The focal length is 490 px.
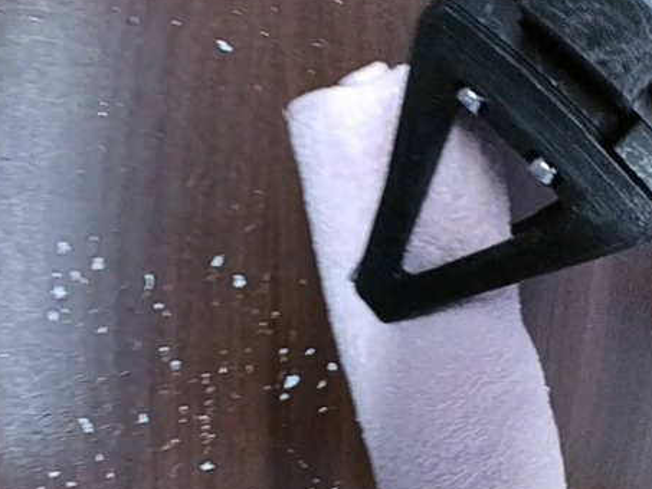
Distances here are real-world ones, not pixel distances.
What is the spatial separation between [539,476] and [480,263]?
0.07 meters

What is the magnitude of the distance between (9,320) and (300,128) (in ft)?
0.38

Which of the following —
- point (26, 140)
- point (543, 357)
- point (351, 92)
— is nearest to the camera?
point (351, 92)

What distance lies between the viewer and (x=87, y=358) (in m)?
0.15

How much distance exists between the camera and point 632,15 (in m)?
0.07

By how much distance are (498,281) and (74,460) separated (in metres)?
0.15

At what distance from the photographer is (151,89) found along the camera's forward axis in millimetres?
154

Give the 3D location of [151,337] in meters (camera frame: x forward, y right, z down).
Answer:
(0.155, -0.058, 0.031)

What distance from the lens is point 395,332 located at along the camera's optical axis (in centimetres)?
12.3

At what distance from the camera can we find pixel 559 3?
7.1 centimetres

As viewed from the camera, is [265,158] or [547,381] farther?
[547,381]

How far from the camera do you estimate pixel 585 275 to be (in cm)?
20.4

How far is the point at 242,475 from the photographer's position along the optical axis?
0.16m

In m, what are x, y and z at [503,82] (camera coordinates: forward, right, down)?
(0.082, 0.032, -0.030)

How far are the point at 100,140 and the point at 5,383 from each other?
9.1 cm

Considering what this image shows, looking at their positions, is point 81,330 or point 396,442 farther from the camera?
point 81,330

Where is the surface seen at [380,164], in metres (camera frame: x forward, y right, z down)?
(0.116, 0.013, -0.019)

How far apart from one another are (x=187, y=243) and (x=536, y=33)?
4.80 inches

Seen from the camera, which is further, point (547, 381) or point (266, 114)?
point (547, 381)

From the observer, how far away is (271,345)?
0.17m

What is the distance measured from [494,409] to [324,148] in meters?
0.08

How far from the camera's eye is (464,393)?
0.397 feet

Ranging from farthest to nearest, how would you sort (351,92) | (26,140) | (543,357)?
(543,357) → (26,140) → (351,92)
